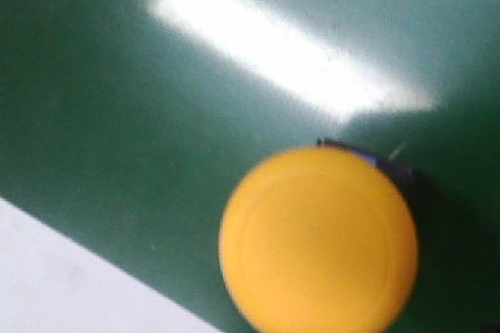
**Question:** Determine whether the yellow button is narrower than 20 mm.
**Answer:** Nope.

**Question:** What distance is the yellow button from the camera at?
**Answer:** It's roughly 110 mm from the lens.

